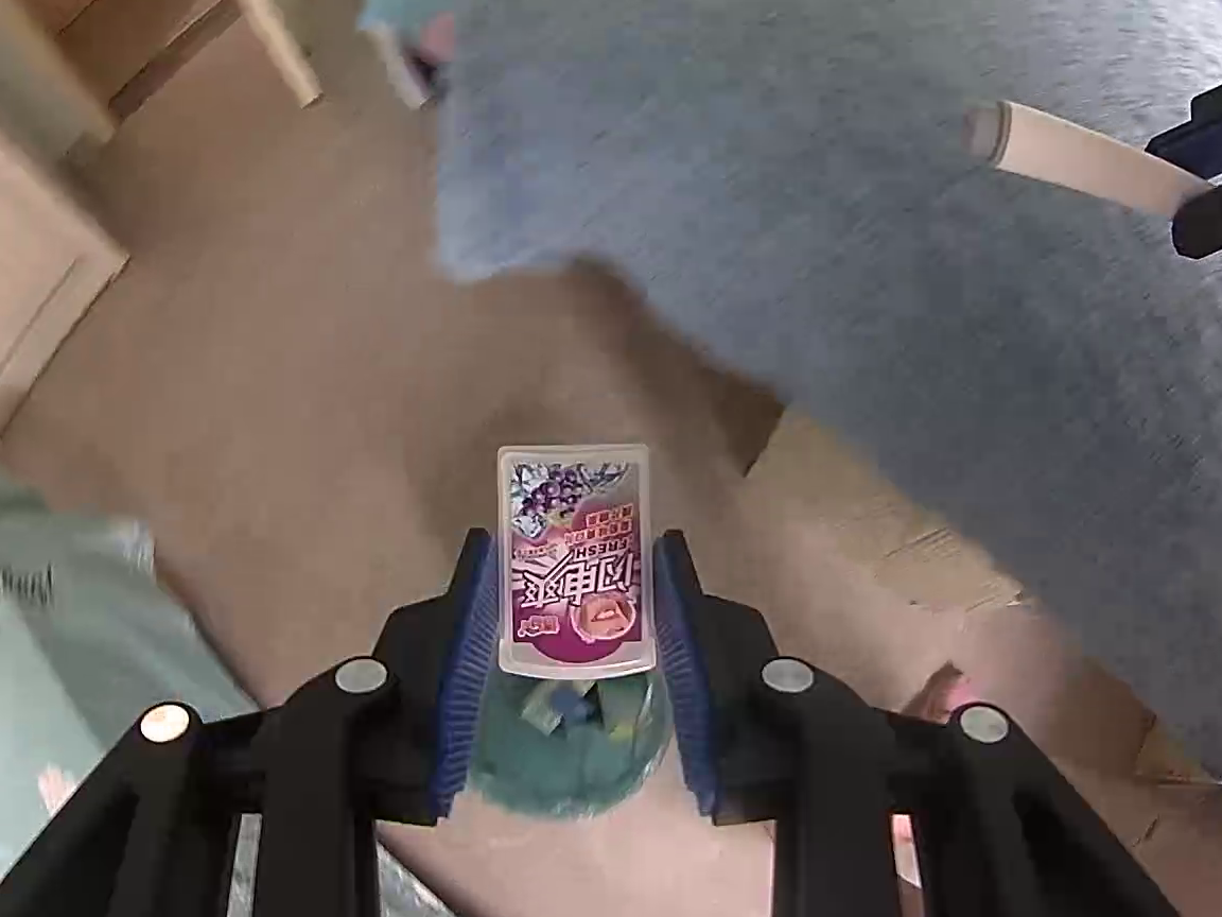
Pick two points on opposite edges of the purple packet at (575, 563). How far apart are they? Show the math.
Physical span ≈ 4.3 cm
Edge pixels: (575, 446), (575, 681)
Span in pixels = 681 − 446 = 235 px
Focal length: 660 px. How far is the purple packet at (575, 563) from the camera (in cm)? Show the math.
Depth = focal length × physical span / span in pixels = 660 × 4.3 / 235 = 12.1 cm
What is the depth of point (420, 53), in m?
0.874
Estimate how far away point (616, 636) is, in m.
0.112
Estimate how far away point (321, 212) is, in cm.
116.5
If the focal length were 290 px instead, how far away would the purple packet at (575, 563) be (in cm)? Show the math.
Depth = focal length × physical span / span in pixels = 290 × 4.3 / 235 = 5.3 cm
